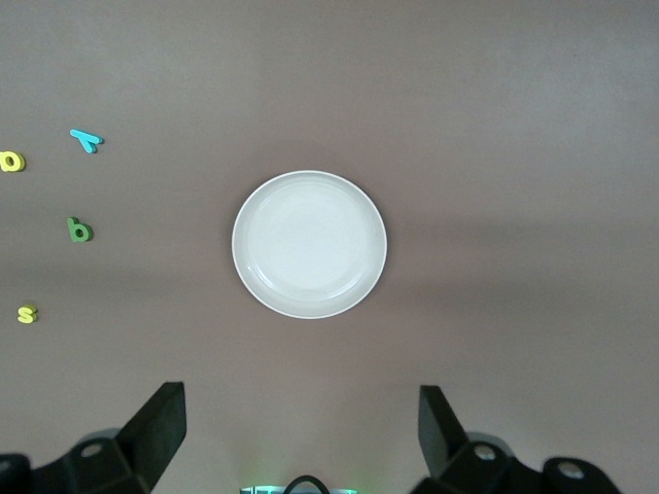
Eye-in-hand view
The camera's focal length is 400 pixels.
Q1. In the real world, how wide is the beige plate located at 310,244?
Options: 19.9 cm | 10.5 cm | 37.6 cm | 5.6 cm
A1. 19.9 cm

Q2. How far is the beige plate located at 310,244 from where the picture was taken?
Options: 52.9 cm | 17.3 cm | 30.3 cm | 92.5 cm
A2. 52.9 cm

